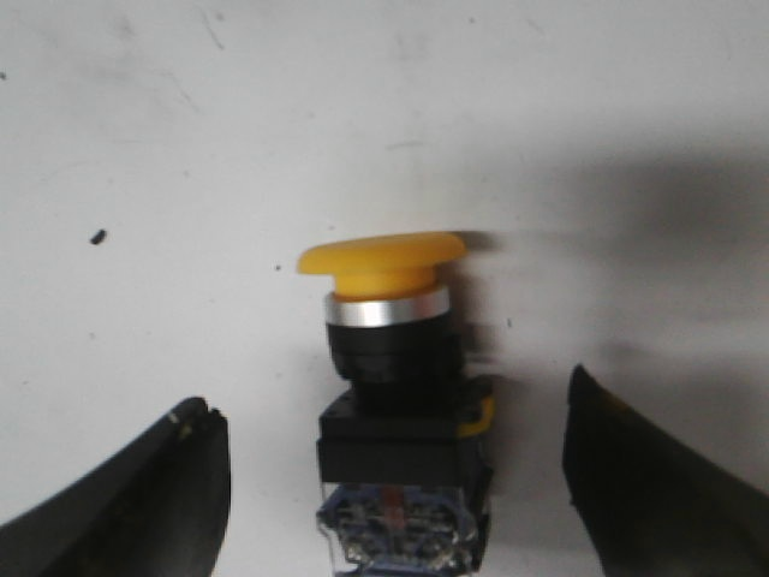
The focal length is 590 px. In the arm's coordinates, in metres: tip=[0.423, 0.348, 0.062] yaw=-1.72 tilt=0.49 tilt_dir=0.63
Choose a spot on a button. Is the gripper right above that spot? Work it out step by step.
Button: pixel (398, 397)
Where the gripper would land: (415, 421)
Error right in the image: about -0.005 m
Error up in the image: about 0.004 m
Image right, in the arm's axes = (cos(yaw), sin(yaw)) = (cos(-1.72), sin(-1.72)) = (-0.149, -0.989)
Image up, in the arm's axes = (-sin(yaw), cos(yaw)) = (0.989, -0.149)
Move = error right * image right + error up * image up = -0.005 * (-0.149, -0.989) + 0.004 * (0.989, -0.149) = (0.005, 0.004) m
Goal = tip + move = (0.423, 0.348) + (0.005, 0.004) = (0.428, 0.352) m
Distance to move = sqrt(0.005^2 + 0.004^2) = 0.006 m
Lined up (within 0.02 m)? 0.006 < 0.02, so yes
